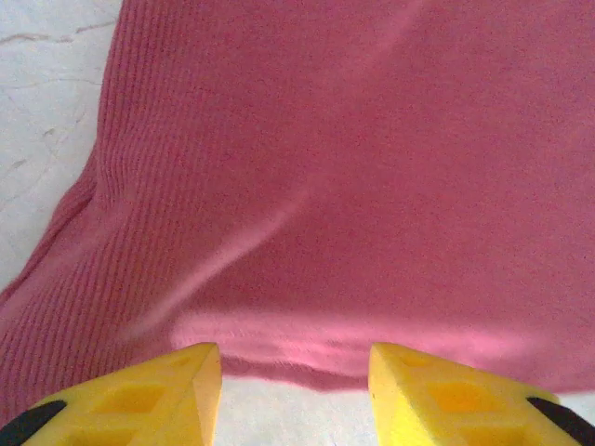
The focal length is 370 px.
Q1. How far ahead along the tool axis is the red cloth located at 317,180 from the TCP, in inches?
A1. 1.7

Q2. Left/right offset of the red cloth located at 317,180 with respect to the end effector, in inches?
A2. 0.3 to the right

Q3. Which way, up or down in its own camera frame, should the end effector shift to point directly at the red cloth located at 317,180?
A3. up

